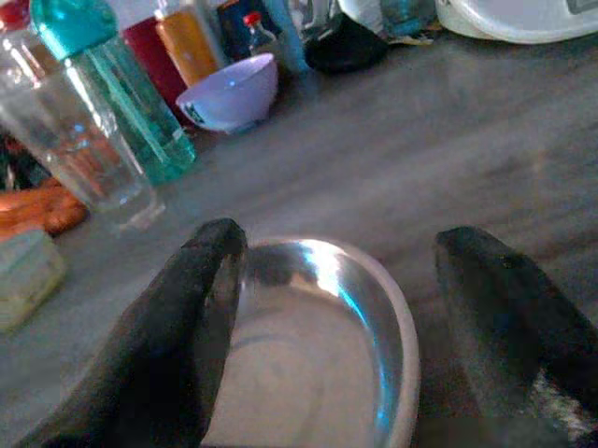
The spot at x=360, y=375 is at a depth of 153 mm.
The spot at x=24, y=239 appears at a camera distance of 328 mm.
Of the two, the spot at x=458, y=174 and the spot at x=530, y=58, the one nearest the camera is the spot at x=458, y=174.
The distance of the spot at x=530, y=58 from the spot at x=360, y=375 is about 308 mm.
